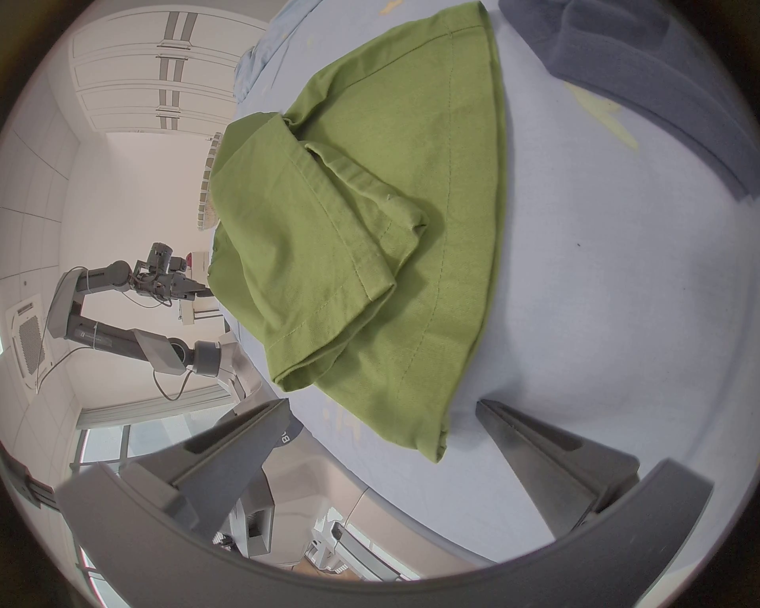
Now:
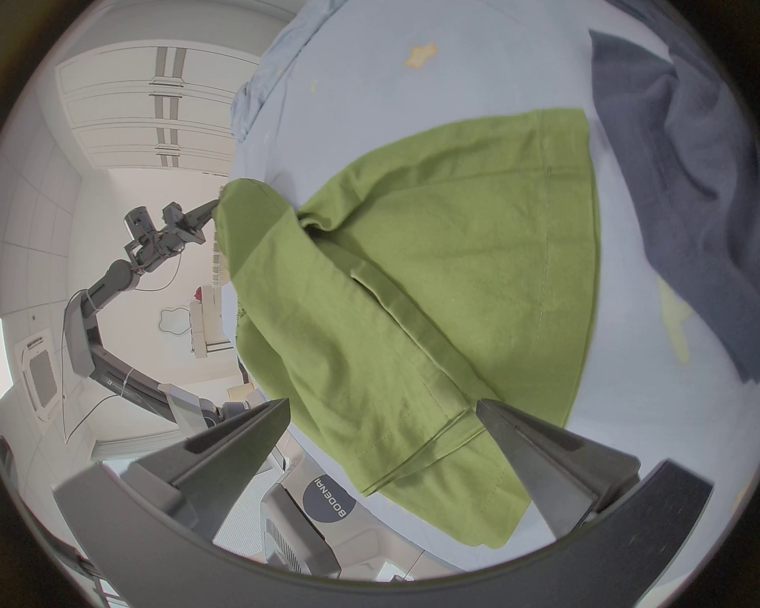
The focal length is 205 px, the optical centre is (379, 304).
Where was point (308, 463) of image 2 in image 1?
[263, 388]
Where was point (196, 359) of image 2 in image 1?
[183, 325]
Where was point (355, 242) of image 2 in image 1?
[316, 132]
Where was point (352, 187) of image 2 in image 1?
[316, 87]
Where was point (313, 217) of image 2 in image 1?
[288, 117]
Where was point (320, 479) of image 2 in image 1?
[272, 406]
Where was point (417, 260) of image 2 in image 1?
[357, 122]
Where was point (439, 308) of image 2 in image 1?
[369, 149]
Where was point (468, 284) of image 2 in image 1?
[392, 122]
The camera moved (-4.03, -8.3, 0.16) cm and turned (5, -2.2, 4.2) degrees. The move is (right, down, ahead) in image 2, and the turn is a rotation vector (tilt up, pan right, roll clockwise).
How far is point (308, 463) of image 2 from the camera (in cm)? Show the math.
Same point in image 1: (263, 388)
Lens distortion: too large to triangulate
Depth by eye ≈ 26.8 cm
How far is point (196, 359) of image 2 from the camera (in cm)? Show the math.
Same point in image 1: (183, 325)
Lens distortion: too large to triangulate
Depth by eye ≈ 239.1 cm
